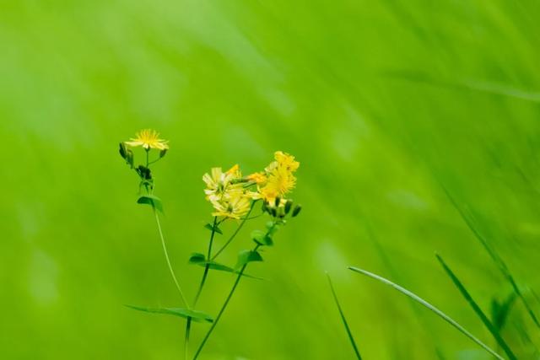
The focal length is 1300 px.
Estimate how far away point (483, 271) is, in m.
1.05
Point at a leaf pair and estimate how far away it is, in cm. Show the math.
Location: (217, 265)
Edges: (189, 259), (261, 279)
Span in the image = sqrt((261 - 189)^2 + (279 - 259)^2) = 75 px
True span ≈ 4.6 cm
Depth = focal length * true span / span in the image = 1300 * 4.6 / 75 = 79.7 cm
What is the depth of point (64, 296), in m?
1.06
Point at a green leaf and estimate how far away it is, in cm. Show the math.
Location: (176, 313)
Edges: (126, 305), (213, 318)
Span in the image = sqrt((213 - 126)^2 + (318 - 305)^2) = 88 px
True span ≈ 5.2 cm
Depth = focal length * true span / span in the image = 1300 * 5.2 / 88 = 76.8 cm
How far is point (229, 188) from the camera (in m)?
0.81
